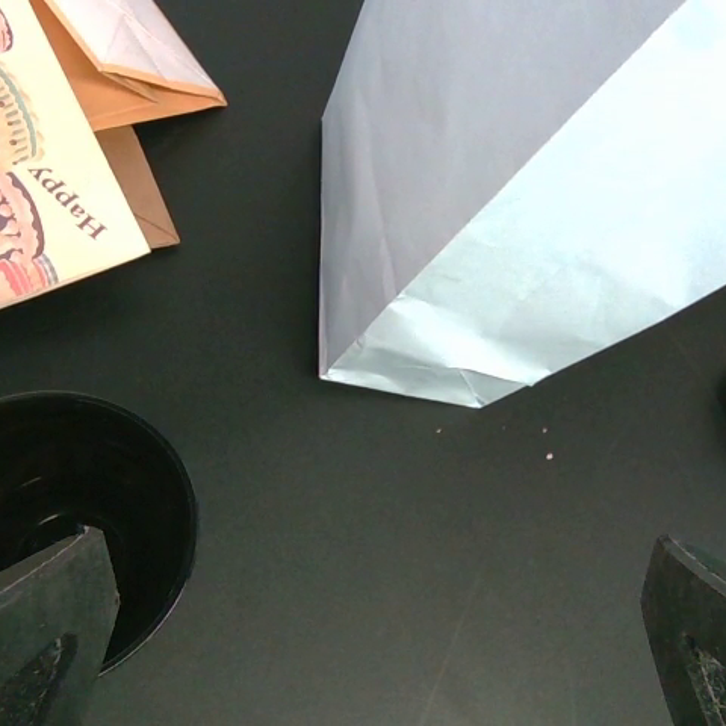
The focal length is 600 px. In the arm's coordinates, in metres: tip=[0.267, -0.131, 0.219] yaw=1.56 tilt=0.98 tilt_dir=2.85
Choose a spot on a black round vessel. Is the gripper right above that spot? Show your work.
Black round vessel: pixel (9, 477)
Spot straight below the gripper: (212, 635)
Gap right in the image ≈ -0.089 m
Gap up in the image ≈ 0.050 m
Image right, in the arm's axes = (cos(yaw), sin(yaw)) = (cos(1.56), sin(1.56)) = (0.011, 1.000)
Image up, in the arm's axes = (-sin(yaw), cos(yaw)) = (-1.000, 0.011)
Move = gap right · image right + gap up · image up = -0.089 · (0.011, 1.000) + 0.050 · (-1.000, 0.011) = (-0.051, -0.088) m
New position = tip + move = (0.267, -0.131) + (-0.051, -0.088) = (0.216, -0.219) m
Distance to move = √((-0.051)² + (-0.088)²) = 0.102 m
Lined up (within 0.02 m)? 0.102 ≥ 0.02, so no
